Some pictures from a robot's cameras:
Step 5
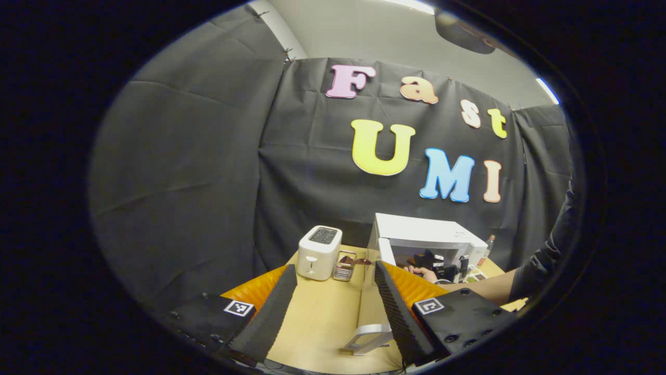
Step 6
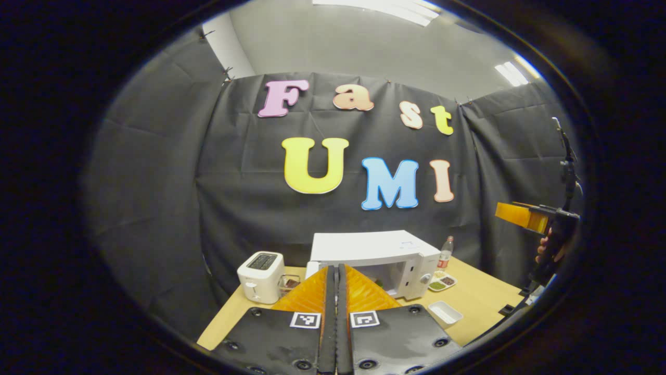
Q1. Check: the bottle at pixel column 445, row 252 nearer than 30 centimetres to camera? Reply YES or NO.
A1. NO

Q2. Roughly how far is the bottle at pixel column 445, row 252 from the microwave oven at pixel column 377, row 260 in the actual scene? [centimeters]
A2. approx. 47.5 centimetres

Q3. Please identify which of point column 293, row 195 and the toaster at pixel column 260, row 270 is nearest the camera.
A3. the toaster at pixel column 260, row 270

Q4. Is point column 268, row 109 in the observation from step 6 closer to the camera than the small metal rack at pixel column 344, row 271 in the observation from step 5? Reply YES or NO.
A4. NO

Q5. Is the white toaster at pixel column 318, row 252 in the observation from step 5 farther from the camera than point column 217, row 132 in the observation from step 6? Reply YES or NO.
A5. NO

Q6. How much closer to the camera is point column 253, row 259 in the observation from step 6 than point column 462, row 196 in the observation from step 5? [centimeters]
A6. 24.2 centimetres

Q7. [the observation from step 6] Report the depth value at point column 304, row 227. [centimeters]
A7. approx. 82.9 centimetres

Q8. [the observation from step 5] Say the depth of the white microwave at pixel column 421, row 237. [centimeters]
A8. approx. 48.3 centimetres

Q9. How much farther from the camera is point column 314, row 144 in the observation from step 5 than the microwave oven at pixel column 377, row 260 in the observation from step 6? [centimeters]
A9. 41.1 centimetres

